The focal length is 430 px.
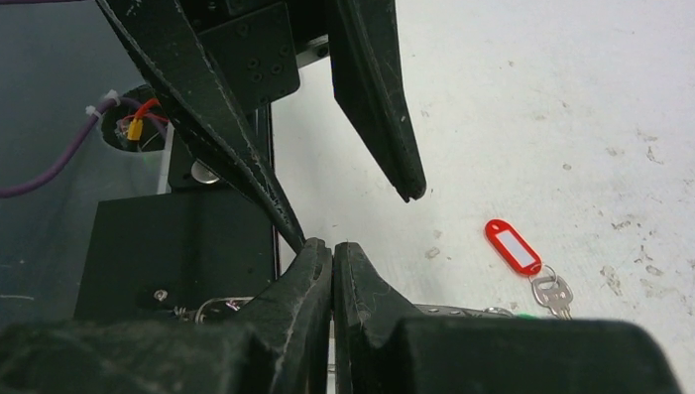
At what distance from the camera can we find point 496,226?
31.9 centimetres

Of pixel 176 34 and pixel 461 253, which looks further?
pixel 461 253

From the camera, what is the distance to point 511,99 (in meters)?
0.405

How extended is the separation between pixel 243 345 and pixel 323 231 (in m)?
0.280

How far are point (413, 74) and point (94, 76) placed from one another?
12.60 inches

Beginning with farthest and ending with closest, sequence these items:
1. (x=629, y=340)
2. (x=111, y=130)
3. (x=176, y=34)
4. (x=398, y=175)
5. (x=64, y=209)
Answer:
(x=111, y=130) > (x=64, y=209) > (x=398, y=175) > (x=176, y=34) > (x=629, y=340)

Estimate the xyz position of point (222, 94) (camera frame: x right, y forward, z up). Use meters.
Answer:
(-0.040, 0.138, 0.033)

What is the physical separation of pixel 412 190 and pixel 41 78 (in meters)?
0.437

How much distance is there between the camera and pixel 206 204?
0.329 metres

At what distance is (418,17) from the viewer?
19.18 inches

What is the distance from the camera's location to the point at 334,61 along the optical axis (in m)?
0.179

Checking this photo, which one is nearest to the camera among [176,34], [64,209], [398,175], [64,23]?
[176,34]

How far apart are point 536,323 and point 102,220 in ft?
1.147

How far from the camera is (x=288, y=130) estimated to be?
15.03 inches

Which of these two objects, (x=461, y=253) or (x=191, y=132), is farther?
(x=461, y=253)

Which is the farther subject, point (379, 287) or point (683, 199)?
point (683, 199)

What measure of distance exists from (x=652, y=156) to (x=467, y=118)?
0.156 meters

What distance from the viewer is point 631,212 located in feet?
1.080

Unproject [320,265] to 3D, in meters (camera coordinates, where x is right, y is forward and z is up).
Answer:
(-0.007, 0.119, -0.019)

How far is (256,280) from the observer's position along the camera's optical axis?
0.294 m

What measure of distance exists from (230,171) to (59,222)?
0.230 metres

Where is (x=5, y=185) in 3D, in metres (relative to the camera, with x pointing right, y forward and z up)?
(-0.281, 0.345, 0.010)

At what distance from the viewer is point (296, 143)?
1.220ft
